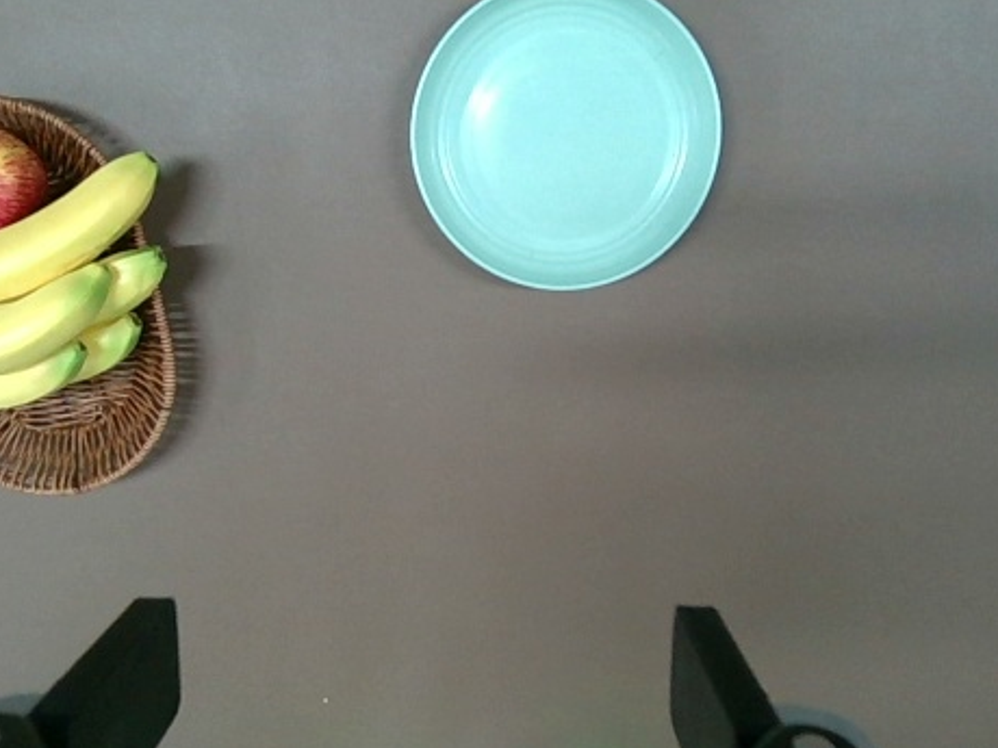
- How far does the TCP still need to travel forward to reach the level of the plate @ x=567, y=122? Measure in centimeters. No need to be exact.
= 41
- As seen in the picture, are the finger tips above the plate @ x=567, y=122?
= no
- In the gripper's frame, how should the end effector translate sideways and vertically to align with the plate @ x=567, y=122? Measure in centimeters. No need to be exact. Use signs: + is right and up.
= [+7, +17]
